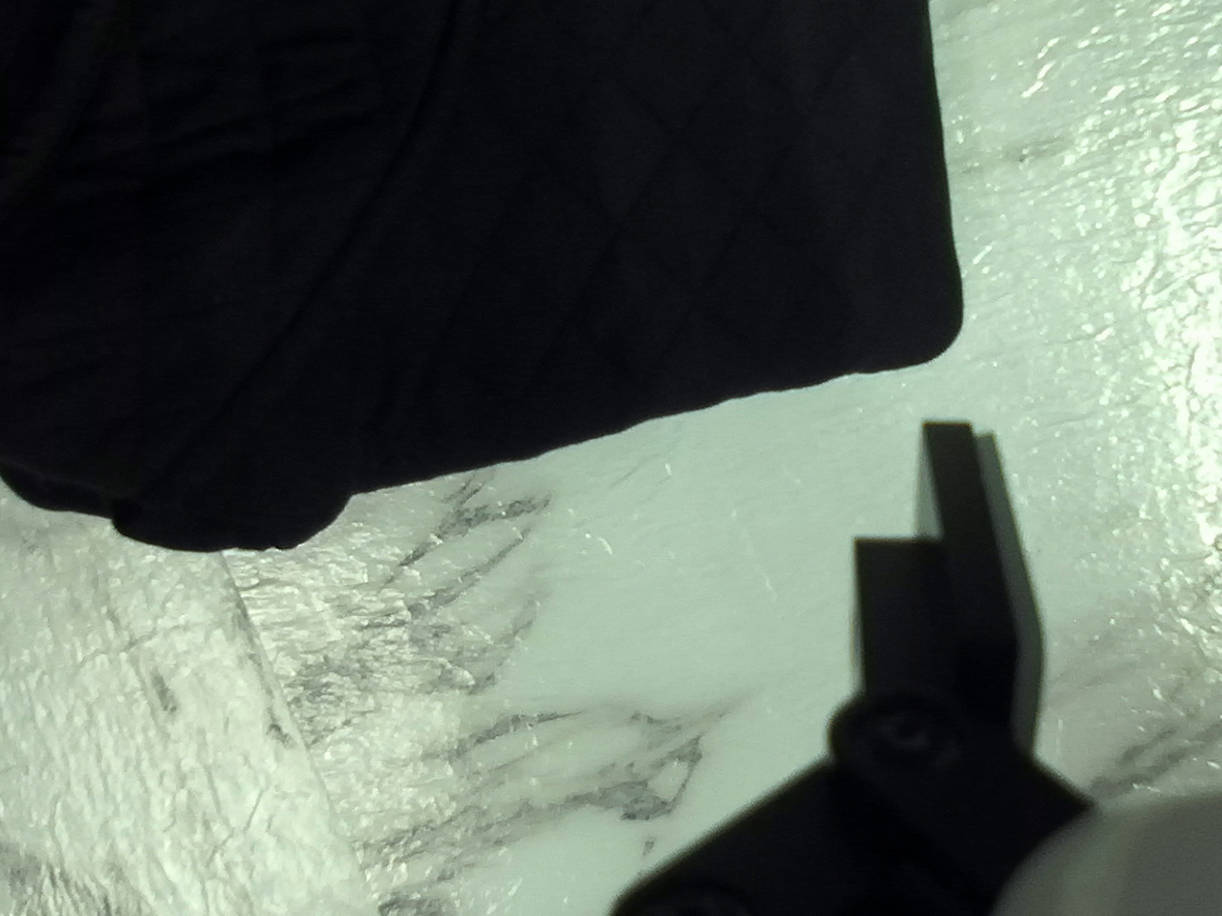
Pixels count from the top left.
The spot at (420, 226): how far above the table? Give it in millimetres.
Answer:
23
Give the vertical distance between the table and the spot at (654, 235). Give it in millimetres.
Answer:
18
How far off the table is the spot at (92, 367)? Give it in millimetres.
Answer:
42
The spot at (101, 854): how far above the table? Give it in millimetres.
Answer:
0
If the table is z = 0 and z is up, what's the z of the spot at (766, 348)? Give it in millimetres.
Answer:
16
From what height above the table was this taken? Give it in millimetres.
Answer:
363
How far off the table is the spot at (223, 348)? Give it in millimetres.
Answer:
37
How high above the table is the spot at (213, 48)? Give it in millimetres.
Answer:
29
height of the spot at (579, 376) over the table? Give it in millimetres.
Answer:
19
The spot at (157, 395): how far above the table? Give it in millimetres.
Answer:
40
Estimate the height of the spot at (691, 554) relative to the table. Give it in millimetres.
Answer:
0
